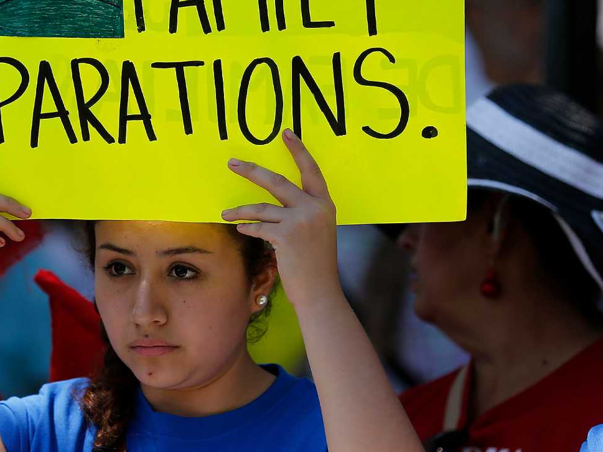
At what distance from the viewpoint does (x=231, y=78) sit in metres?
3.78

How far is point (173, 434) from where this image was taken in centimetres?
404

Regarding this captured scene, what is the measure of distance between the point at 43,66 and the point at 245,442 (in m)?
0.62

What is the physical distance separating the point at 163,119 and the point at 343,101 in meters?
0.26

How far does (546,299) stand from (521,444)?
551mm

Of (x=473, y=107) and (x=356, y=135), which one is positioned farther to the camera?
(x=473, y=107)

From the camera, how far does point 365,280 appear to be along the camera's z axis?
6.81 meters

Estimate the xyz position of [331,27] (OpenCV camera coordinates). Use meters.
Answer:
(0.04, -0.27, 3.75)

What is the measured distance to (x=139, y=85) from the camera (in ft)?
12.6

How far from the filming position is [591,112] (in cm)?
628

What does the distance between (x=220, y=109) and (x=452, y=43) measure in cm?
33

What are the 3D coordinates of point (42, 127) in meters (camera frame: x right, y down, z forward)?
(-0.37, -0.14, 3.87)

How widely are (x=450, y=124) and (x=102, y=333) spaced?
41.0 inches

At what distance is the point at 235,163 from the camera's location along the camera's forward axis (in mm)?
3707

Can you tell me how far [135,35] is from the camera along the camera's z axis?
386cm

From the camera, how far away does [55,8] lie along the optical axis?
152 inches

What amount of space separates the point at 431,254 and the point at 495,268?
0.12 metres

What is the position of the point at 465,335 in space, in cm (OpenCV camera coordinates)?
(31, 21, 516)

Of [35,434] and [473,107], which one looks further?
[473,107]

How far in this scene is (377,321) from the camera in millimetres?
6767
